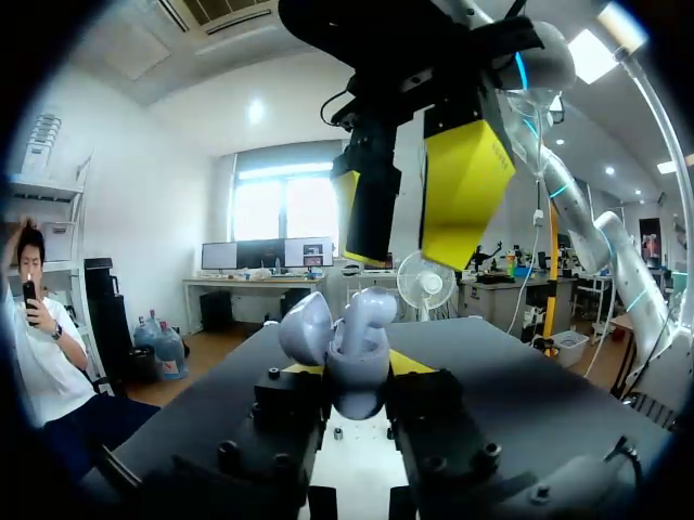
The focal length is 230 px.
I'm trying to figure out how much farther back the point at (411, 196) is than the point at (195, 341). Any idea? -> ~0.75 metres.
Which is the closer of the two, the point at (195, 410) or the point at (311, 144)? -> The point at (195, 410).
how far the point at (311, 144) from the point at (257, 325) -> ~2.55 metres.
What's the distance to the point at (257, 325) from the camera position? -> ~2.72 metres.
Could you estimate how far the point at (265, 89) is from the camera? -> ~1.59 metres.
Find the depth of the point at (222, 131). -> ~2.12 metres.
